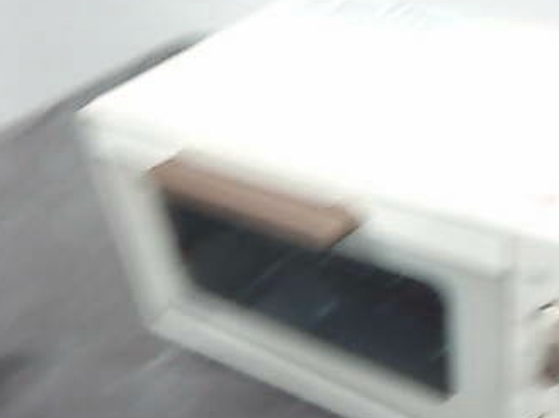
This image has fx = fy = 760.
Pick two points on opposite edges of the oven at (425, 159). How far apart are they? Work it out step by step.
True span ~ 28.0 cm
Edges: (317, 403), (489, 18)
Span in pixels = sqrt((489 - 317)**2 + (403 - 18)**2) = 422 px
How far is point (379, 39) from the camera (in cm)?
50.6
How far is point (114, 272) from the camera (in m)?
0.68
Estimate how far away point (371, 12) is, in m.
0.55
